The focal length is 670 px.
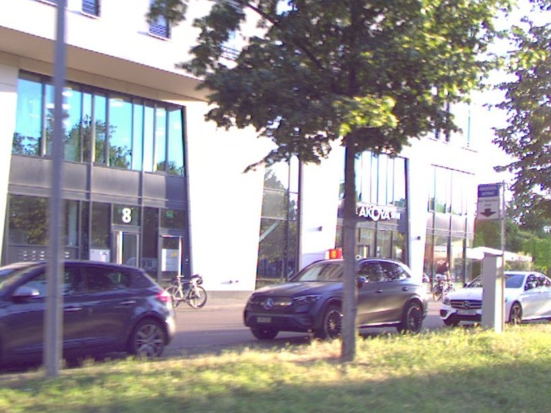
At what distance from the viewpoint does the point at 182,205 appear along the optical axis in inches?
972

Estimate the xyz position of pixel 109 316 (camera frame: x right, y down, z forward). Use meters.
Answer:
(-2.24, 1.43, 8.78)

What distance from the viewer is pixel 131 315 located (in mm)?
9067

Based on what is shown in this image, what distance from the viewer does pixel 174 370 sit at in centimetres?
774

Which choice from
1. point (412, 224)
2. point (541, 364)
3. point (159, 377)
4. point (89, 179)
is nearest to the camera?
point (159, 377)

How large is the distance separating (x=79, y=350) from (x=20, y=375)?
143 cm

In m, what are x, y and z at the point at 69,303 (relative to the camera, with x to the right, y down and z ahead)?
(-2.66, 1.19, 8.32)

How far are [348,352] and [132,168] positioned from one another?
15.1m

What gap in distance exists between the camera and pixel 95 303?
339 inches

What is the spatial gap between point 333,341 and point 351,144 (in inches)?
125

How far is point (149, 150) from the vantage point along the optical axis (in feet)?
77.5

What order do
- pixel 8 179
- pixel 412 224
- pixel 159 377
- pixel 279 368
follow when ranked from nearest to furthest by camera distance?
pixel 159 377 < pixel 279 368 < pixel 8 179 < pixel 412 224

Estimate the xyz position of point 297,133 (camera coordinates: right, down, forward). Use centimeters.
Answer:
(26, -92, 918)

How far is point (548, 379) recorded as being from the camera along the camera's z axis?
878cm

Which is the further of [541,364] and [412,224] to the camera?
[412,224]

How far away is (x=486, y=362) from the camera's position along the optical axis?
31.2 feet

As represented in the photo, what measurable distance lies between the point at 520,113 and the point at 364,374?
36.6ft

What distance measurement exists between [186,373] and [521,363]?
197 inches

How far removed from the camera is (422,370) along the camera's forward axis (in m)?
8.75

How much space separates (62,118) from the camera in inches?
276

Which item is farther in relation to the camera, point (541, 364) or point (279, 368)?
point (541, 364)

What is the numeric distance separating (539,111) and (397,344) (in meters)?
9.09

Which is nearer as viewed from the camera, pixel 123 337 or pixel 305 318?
pixel 123 337
